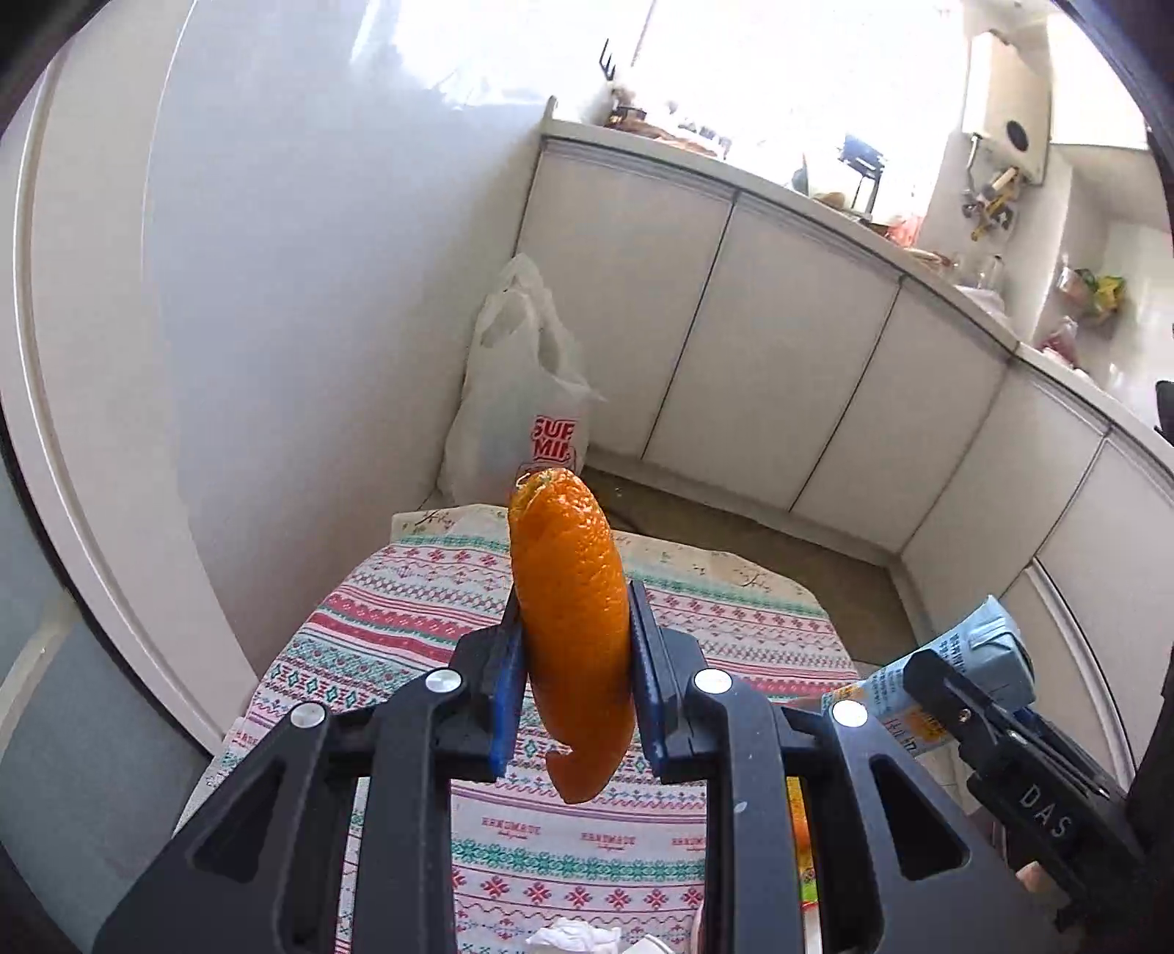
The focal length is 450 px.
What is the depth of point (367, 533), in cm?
65.4
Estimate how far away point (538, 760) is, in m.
0.298
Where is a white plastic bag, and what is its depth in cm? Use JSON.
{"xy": [527, 395], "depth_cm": 79.7}
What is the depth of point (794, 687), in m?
0.407
